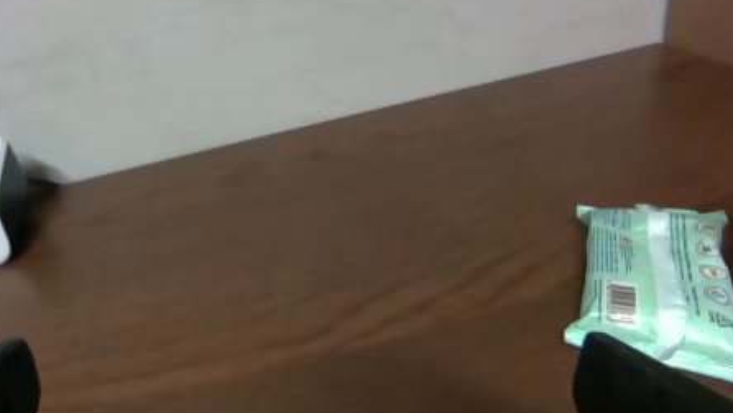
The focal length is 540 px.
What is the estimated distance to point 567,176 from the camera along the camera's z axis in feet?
1.52

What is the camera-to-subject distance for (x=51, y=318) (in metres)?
0.38

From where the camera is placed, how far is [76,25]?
1.585 feet

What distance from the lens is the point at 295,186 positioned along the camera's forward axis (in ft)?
1.65

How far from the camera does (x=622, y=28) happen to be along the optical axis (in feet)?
2.22

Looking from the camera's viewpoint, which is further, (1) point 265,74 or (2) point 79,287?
(1) point 265,74

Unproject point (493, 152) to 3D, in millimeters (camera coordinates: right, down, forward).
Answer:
(116, -51, 514)

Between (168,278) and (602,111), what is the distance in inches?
17.51

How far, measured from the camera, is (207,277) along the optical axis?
401mm

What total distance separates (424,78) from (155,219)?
34.5 cm

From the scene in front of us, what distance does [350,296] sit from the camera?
1.207 ft

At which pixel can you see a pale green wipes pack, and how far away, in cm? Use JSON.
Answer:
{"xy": [661, 290], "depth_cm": 31.6}

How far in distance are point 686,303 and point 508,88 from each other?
384mm

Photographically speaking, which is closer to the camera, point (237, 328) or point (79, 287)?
point (237, 328)

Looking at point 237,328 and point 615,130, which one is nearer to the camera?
point 237,328

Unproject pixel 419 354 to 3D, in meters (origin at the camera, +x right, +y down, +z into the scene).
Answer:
(0.030, 0.086, 0.319)

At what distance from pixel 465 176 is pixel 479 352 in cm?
20.0

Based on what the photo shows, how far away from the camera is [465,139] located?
1.784 ft
